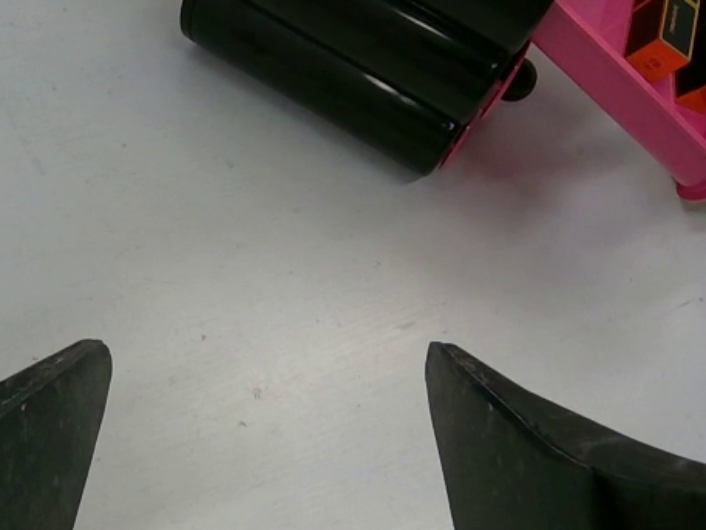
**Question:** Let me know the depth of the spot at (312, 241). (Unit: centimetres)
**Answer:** 38.8cm

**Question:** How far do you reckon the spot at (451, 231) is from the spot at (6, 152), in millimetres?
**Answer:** 291mm

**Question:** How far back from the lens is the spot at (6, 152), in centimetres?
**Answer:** 35.8cm

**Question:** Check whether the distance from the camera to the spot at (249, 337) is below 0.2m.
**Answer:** no

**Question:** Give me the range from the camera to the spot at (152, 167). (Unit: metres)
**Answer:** 0.379m

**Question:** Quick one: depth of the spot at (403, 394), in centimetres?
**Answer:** 36.6cm

